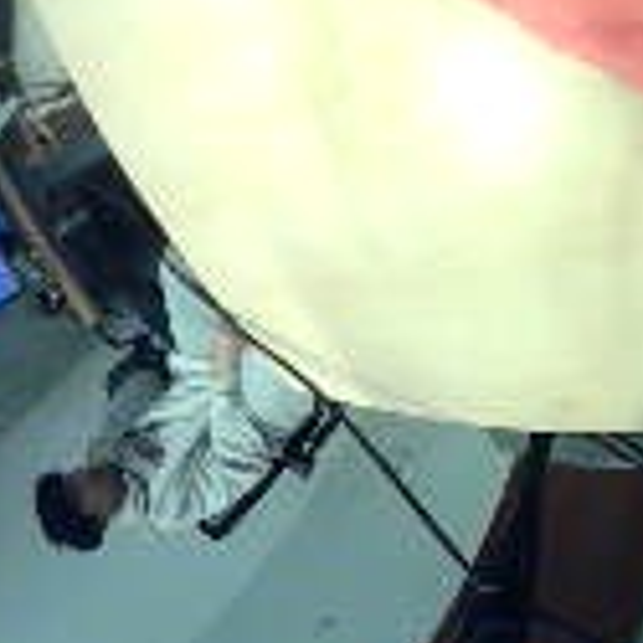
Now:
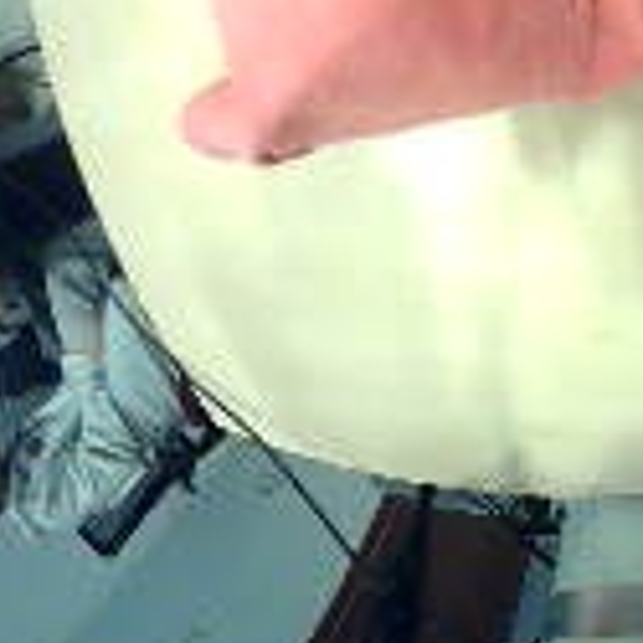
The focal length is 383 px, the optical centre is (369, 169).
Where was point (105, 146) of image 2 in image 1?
[91, 63]
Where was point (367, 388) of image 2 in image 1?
[417, 280]
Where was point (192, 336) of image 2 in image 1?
[222, 269]
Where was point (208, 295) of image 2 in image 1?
[213, 200]
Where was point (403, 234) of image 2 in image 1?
out of view
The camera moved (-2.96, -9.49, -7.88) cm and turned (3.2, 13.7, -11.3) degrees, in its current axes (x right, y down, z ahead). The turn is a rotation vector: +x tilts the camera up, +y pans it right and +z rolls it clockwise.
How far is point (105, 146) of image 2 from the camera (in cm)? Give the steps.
Same point in image 1: (91, 63)
Lens distortion: too large to triangulate
Depth by eye ~ 27.6 cm
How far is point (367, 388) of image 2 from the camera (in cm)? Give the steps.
Same point in image 1: (417, 280)
Lens distortion: too large to triangulate
Depth by eye ~ 25.2 cm
